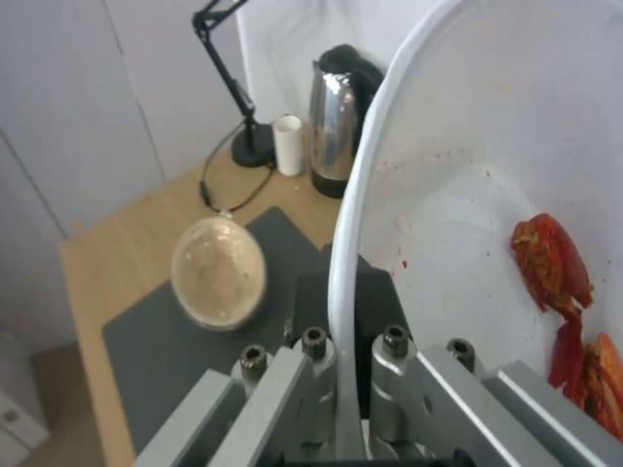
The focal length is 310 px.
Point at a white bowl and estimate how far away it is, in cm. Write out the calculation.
Location: (217, 263)
Opposite edges: (218, 217), (218, 329)
Size in pixels = 329 − 217 = 112 px
Physical size ≈ 20.3 cm
Depth = focal length × physical size / size in pixels = 310 × 20.3 / 112 = 56.2 cm
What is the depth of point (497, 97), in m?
0.18
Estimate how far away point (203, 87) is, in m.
1.21
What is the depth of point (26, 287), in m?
1.21
